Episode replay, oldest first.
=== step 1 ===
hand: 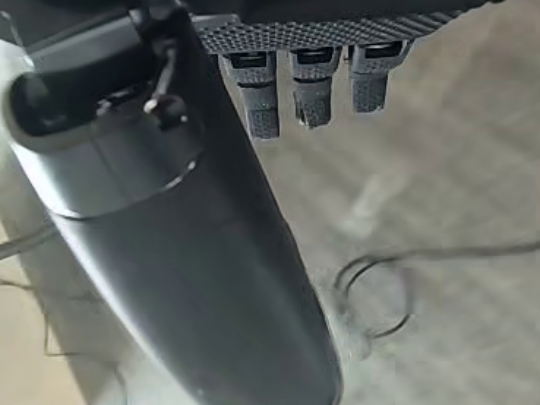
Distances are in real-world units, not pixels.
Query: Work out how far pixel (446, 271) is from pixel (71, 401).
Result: 121.9 cm
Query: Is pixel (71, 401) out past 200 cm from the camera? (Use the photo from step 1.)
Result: no
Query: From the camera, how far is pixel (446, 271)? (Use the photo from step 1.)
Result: 63.8 cm
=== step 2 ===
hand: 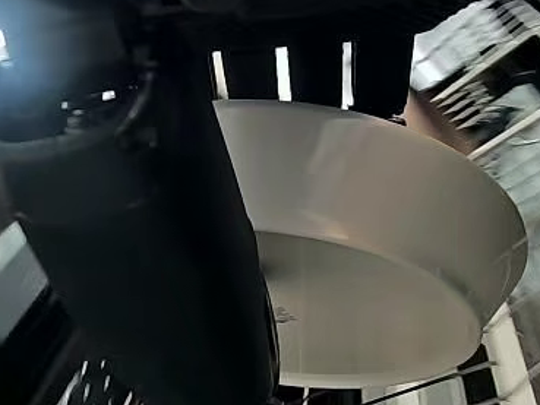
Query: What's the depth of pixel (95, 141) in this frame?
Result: 5.4 cm
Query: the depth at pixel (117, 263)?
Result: 6.3 cm
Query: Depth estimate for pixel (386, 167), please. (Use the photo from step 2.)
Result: 10.6 cm
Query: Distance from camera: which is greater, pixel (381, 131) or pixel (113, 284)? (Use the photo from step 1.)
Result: pixel (381, 131)
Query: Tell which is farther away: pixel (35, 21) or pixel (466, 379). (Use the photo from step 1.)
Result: pixel (466, 379)
